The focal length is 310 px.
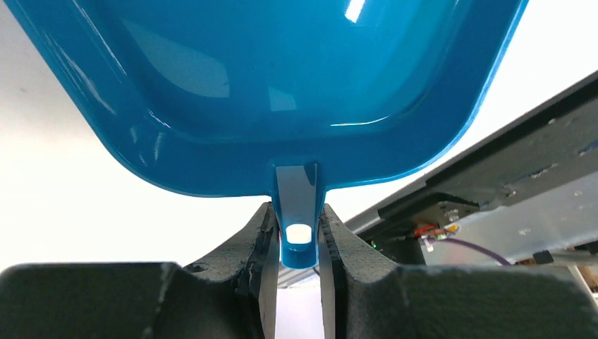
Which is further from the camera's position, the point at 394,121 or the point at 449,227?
the point at 449,227

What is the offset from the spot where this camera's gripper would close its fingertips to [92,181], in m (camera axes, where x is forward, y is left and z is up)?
(0.038, 0.131, 0.014)

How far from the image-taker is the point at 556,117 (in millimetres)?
197

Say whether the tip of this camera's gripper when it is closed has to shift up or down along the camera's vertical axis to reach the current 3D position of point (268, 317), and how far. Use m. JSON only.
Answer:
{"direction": "down", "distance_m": 0.031}

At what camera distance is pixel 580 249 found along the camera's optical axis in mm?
630

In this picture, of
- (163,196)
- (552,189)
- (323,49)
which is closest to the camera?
(323,49)

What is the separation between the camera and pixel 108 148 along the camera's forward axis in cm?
9.1

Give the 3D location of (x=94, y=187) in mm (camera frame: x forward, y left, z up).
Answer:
(193, 135, -8)

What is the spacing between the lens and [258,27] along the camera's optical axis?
98 mm

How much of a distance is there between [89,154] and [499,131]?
25.0cm

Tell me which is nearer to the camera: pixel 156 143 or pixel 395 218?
pixel 156 143

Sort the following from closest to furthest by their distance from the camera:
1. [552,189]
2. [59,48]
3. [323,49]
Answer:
1. [59,48]
2. [323,49]
3. [552,189]

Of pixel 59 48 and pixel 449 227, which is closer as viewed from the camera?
pixel 59 48

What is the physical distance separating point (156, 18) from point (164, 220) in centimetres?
19.6

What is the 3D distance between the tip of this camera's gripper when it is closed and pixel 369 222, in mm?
196

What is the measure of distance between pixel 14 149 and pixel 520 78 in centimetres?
25.6

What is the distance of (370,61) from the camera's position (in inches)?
4.27

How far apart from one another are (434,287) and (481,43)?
8.2 centimetres

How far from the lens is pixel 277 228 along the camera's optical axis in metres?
0.135

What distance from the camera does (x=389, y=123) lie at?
0.117 metres

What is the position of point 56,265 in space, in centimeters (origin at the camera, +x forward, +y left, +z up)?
(3.5, 2.9, -1.0)

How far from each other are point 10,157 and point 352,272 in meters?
0.190

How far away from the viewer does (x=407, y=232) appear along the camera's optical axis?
344mm

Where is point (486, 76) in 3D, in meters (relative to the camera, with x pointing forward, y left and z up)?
(0.086, -0.051, 0.028)

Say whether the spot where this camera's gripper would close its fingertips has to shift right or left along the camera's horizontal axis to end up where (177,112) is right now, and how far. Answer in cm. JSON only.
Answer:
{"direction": "left", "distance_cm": 4.5}

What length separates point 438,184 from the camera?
10.48 inches

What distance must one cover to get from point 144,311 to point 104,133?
7.5cm
